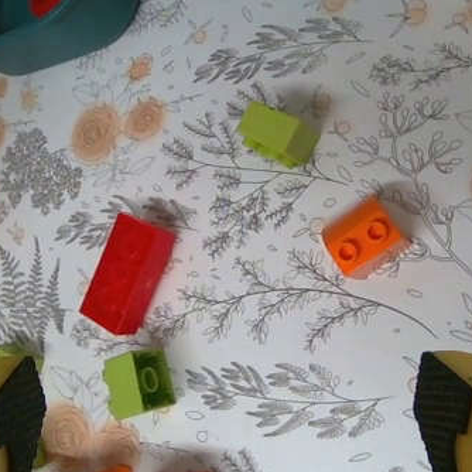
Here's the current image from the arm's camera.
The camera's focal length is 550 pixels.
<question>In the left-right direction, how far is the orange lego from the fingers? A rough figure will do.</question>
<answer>Right by 6 centimetres</answer>
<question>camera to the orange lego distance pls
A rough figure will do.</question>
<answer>25 centimetres</answer>
